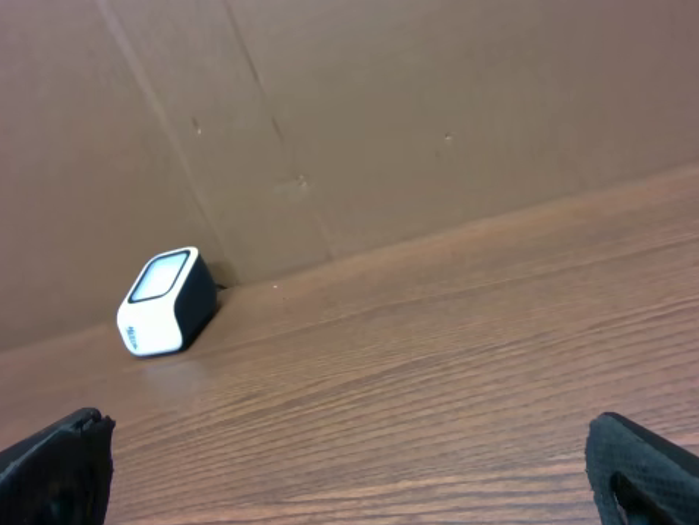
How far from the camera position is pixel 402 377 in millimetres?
396

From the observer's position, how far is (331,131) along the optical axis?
587 mm

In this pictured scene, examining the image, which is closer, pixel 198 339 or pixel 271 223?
pixel 198 339

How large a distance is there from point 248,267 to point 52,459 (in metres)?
0.633

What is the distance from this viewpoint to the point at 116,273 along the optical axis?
29.23 inches

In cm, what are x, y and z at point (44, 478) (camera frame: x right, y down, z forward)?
(-4.6, 3.2, 7.2)

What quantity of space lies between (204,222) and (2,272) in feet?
1.259

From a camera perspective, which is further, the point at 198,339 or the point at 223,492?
the point at 198,339

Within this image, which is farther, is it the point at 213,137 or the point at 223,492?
the point at 213,137

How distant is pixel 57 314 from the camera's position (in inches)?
31.73

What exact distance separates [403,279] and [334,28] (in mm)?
292

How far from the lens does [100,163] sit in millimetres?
655

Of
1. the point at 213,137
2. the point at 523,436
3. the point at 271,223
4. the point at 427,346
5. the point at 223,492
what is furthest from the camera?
the point at 271,223

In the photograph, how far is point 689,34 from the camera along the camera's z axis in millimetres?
486

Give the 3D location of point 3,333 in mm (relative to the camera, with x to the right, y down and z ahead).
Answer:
(-613, 126, 851)

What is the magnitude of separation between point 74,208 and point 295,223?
33.2 centimetres

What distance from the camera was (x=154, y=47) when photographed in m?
0.569

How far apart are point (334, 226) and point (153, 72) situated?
294 mm

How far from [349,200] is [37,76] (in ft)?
1.403

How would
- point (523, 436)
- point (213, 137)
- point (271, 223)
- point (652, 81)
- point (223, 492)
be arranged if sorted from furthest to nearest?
point (271, 223)
point (213, 137)
point (652, 81)
point (223, 492)
point (523, 436)

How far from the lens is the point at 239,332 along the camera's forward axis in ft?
1.878

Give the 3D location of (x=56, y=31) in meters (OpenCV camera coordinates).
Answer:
(-0.354, -0.279, 0.577)

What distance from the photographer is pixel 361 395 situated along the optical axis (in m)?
0.393
